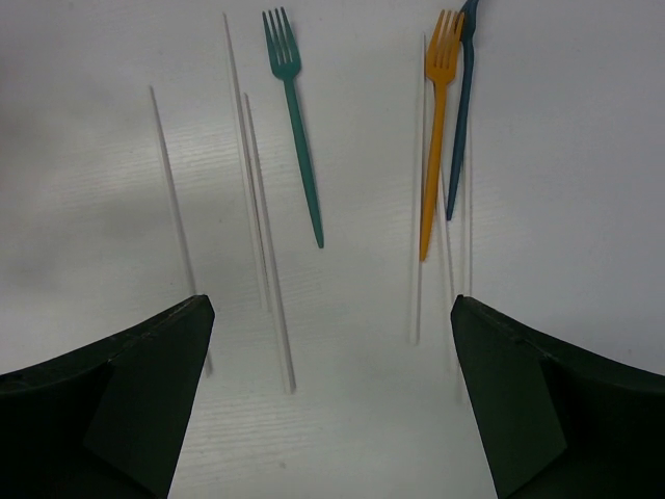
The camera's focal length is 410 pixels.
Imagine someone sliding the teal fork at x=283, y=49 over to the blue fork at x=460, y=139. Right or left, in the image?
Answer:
right
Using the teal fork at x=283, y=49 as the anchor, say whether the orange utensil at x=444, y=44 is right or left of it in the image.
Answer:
right
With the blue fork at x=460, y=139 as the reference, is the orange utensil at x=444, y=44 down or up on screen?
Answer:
up
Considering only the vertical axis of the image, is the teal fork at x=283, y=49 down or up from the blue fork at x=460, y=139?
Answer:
up
